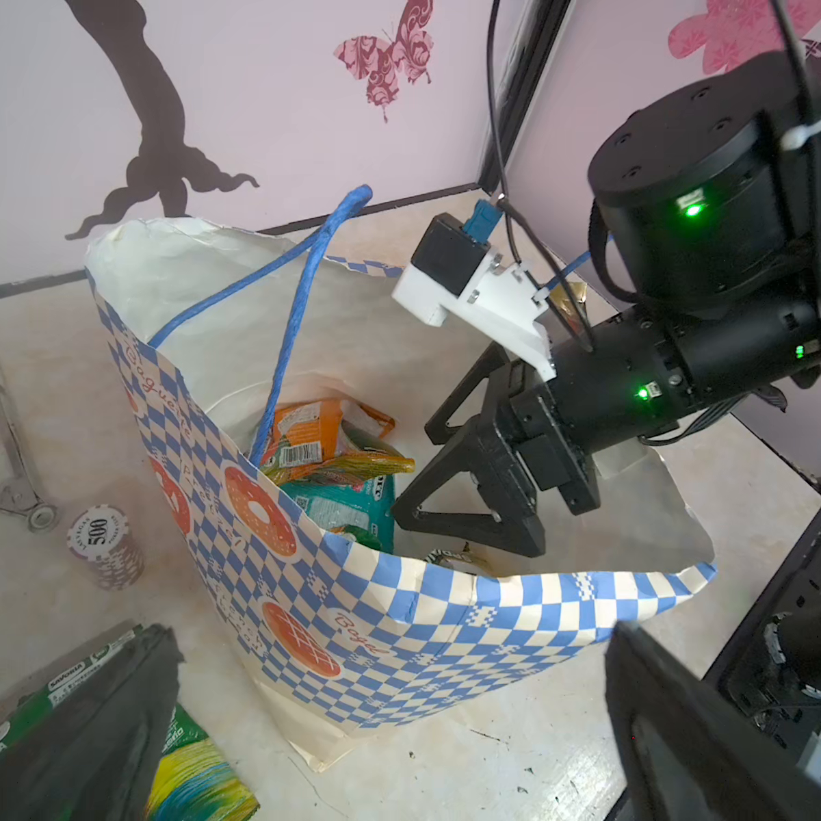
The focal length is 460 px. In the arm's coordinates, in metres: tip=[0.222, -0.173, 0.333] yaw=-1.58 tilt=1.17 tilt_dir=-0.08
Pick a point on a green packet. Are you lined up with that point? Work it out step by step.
Green packet: at (349, 508)
Where the gripper would land if lowered straight down: (308, 760)
Offset right in the picture ≈ 0.019 m
Offset up in the picture ≈ 0.173 m
Picture right, in the arm's axes = (cos(yaw), sin(yaw)) = (cos(-1.58), sin(-1.58)) = (-0.009, -1.000)
Picture up, in the arm's axes = (-sin(yaw), cos(yaw)) = (1.000, -0.009)
Move = offset right · picture right + offset up · picture up = 0.019 · (-0.009, -1.000) + 0.173 · (1.000, -0.009) = (0.173, -0.021) m
Target = tip + move = (0.222, -0.173) + (0.173, -0.021) = (0.395, -0.194) m
Length of the move = √(0.173² + (-0.021)²) = 0.174 m
Lined up (within 0.02 m)? 0.174 ≥ 0.02, so no
